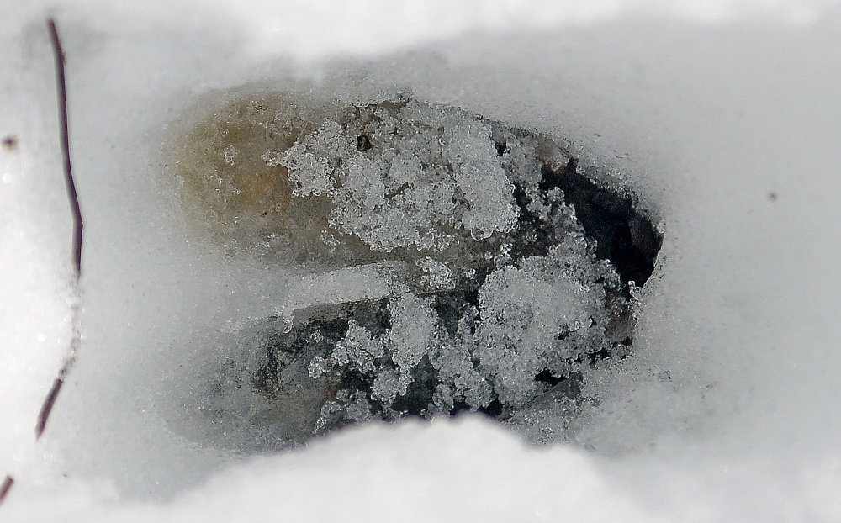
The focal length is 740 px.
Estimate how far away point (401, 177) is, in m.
0.123
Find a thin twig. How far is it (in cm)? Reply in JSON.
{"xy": [76, 224], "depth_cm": 10.6}
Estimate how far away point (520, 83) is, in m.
0.105
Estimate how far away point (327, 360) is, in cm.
12.5
